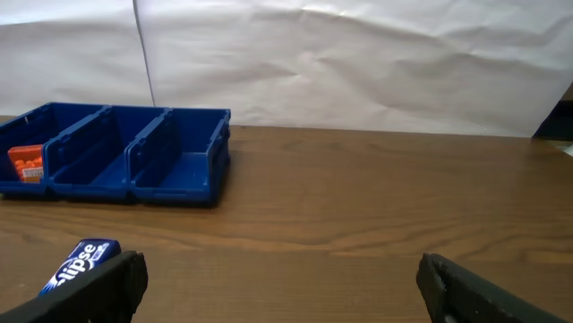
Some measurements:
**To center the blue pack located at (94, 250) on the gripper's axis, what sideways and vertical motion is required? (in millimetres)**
186mm to the left, then 132mm down

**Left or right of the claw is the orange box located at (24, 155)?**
left

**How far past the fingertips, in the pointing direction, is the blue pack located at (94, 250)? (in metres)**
0.130m

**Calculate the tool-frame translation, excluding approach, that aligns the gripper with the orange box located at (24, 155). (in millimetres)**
337mm to the left, then 92mm down

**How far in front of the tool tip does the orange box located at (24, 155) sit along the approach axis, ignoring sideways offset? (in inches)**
9.9in

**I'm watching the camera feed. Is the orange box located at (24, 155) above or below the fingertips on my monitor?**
above

